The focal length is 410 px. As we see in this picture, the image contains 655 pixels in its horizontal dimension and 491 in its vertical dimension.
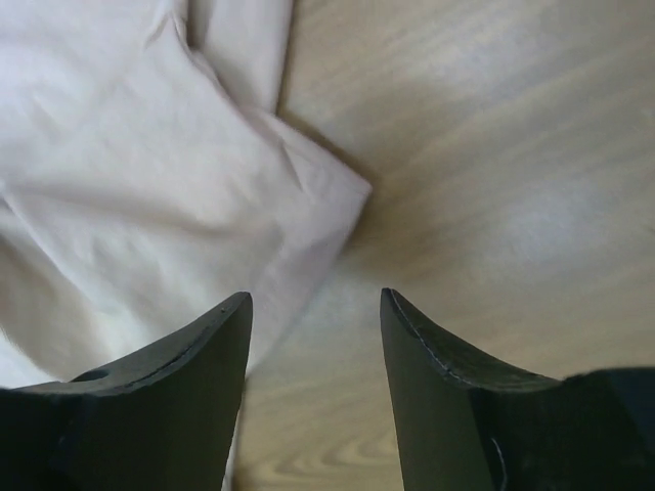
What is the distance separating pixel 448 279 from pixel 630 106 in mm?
89

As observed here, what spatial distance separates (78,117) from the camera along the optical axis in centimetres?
18.1

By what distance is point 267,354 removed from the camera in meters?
0.200

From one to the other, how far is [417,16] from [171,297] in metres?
0.164

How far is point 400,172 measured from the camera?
16.2 cm

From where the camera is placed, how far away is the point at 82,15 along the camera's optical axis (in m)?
0.166

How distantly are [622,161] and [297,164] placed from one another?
0.122 m

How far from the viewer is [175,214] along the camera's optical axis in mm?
186

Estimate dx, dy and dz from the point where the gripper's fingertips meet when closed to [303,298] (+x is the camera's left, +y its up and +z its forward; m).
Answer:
(0.007, -0.004, 0.038)

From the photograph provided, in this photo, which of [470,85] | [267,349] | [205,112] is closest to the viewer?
[470,85]

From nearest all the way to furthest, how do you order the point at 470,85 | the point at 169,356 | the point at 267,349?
the point at 169,356, the point at 470,85, the point at 267,349

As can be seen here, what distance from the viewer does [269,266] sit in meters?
0.185

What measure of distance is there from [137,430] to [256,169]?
0.413 feet

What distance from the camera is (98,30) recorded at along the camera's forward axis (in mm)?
167

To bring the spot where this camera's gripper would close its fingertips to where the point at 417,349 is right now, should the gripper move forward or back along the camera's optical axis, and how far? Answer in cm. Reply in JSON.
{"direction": "back", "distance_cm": 5.7}

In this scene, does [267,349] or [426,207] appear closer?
[426,207]

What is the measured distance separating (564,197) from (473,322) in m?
0.062

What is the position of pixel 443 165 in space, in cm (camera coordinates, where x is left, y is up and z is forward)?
(-4.5, 3.2, 15.8)

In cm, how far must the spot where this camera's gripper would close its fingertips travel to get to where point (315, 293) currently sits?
3.6

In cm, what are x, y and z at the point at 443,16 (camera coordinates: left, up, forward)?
(-4.1, 8.2, 14.2)

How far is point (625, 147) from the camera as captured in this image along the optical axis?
14.4 cm

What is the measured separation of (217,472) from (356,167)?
11.6 cm

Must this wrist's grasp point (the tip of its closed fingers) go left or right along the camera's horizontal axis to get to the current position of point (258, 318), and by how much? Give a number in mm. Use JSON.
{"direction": "left", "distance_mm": 29}

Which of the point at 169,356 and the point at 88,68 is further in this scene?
the point at 88,68

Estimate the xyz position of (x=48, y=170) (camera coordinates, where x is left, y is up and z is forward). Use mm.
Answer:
(135, 37, 192)

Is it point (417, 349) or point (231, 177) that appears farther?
point (231, 177)

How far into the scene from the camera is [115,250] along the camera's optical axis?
0.198m
